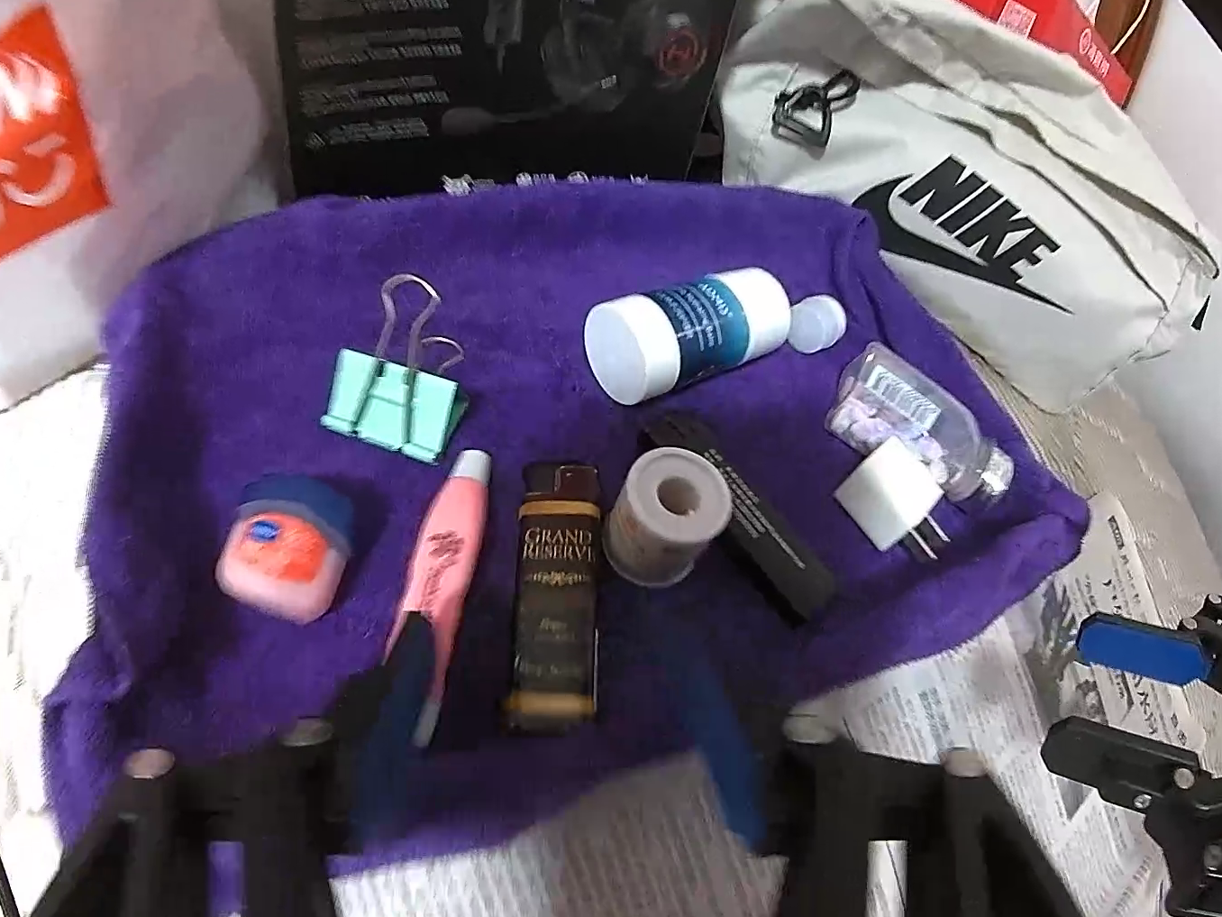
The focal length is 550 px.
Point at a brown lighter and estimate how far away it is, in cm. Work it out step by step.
Pixel: (557, 580)
Edge pixels: (515, 596), (597, 599)
Apparent size = sqrt((597 - 515)^2 + (599 - 596)^2) = 82 px
True size ≈ 2.1 cm
Distance = focal length * true size / apparent size = 550 * 2.1 / 82 = 14.1 cm
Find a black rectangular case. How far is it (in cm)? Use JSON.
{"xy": [755, 530], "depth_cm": 16.0}
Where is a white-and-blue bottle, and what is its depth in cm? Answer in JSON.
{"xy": [688, 332], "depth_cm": 17.2}
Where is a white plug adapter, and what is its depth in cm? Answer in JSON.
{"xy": [890, 494], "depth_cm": 15.9}
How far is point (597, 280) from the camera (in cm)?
22.6
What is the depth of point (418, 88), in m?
0.191
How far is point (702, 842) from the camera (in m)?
0.122
